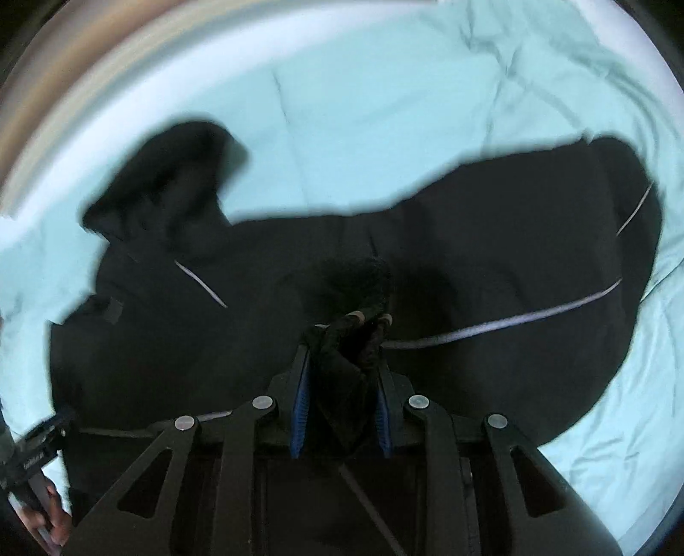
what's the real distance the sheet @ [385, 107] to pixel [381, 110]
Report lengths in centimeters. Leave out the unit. 0.7
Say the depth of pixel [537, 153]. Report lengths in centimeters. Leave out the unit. 14.7
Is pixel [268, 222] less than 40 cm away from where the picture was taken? yes
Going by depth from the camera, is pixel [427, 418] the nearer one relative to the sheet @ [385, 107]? yes
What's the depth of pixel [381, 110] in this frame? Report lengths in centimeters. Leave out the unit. 30.7
